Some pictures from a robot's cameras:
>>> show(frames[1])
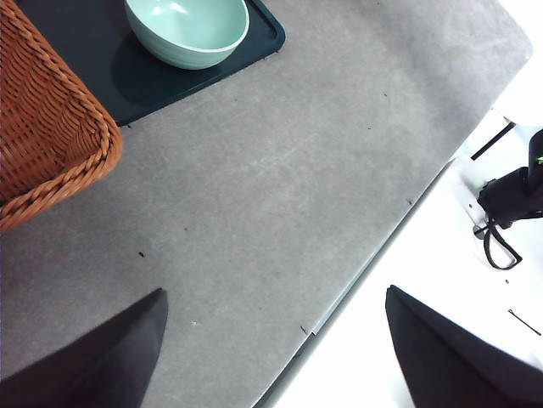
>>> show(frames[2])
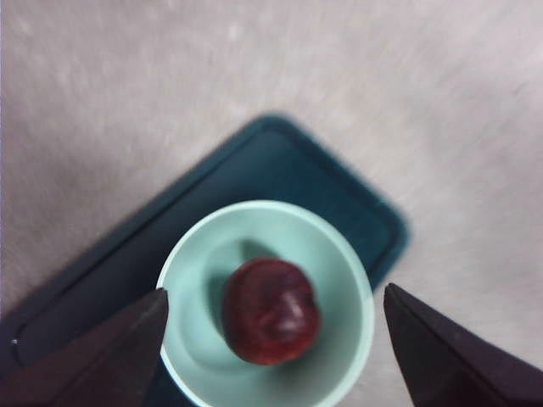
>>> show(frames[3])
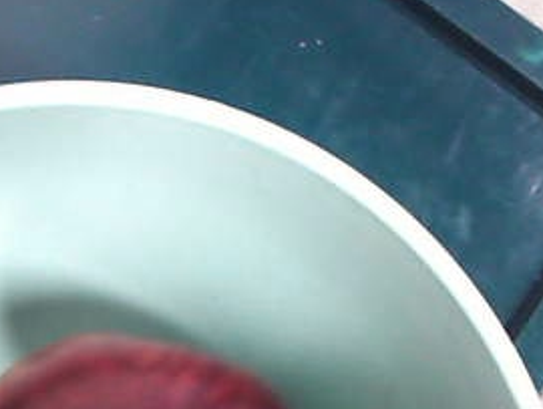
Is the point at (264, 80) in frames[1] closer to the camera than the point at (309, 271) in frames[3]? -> no
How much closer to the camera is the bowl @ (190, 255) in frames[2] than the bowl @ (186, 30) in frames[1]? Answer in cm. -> 18.9 centimetres
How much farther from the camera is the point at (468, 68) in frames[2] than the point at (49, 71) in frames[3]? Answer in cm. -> 22.6 centimetres
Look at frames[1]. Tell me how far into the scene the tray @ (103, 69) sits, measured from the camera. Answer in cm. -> 36.5 centimetres
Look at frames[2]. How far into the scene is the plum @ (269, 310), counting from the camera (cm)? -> 21.3 centimetres
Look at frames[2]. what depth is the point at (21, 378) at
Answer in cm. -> 7.5 centimetres
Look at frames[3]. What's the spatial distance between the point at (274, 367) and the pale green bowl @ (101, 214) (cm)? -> 3.7 centimetres
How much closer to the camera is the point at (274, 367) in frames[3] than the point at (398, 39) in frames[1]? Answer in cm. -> 45.5 centimetres
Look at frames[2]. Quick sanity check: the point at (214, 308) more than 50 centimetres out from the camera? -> no
